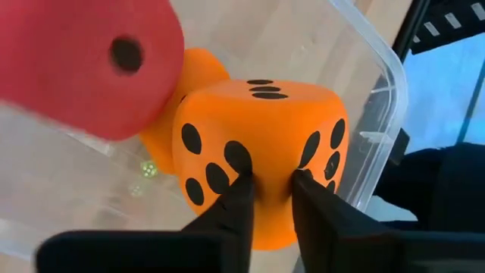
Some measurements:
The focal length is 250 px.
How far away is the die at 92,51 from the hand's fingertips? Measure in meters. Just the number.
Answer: 0.087
